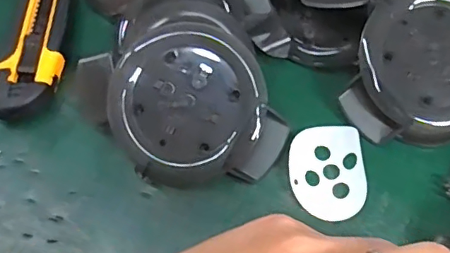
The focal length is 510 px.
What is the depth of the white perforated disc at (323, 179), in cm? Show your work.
Edge pixels: (328, 125), (328, 222)
Physical span ≈ 5.9 cm
Span in pixels = 222 − 125 = 97 px
Distance = focal length × physical span / span in pixels = 510 × 5.9 / 97 = 31.0 cm
